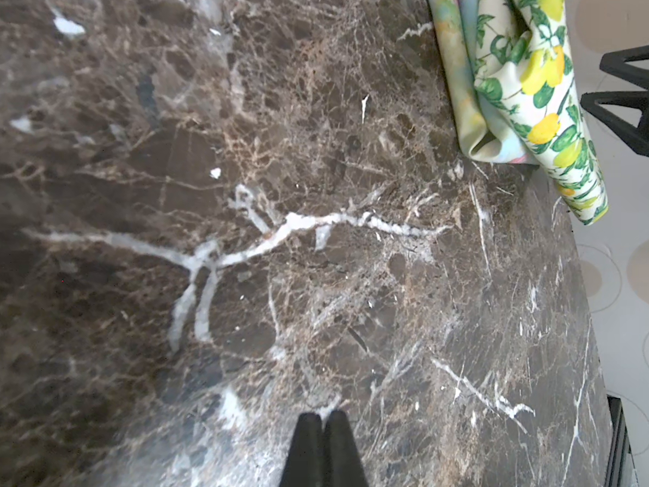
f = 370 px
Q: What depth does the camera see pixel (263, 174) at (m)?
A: 0.146 metres
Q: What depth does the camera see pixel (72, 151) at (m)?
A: 0.101 metres
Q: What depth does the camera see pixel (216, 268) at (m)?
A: 0.128 metres
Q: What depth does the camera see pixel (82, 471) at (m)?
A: 0.097 metres
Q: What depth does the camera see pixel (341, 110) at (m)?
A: 0.185 metres
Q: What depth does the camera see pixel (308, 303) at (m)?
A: 0.157 metres
